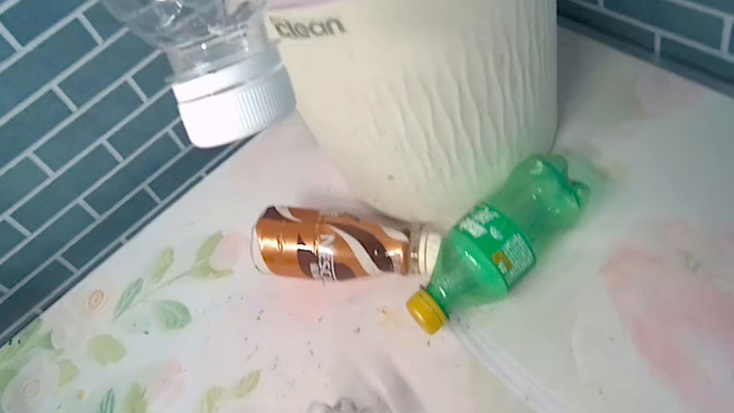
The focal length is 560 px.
After rotating the frame by 180°, which direction from the green plastic bottle located at (511, 226), left or right, would you look to find the brown bottle located at (311, 243)?
right
If a cloth were dragged sideways across the view toward the left, which would be the final one it met, the green plastic bottle located at (511, 226) or the brown bottle located at (311, 243)?
the brown bottle
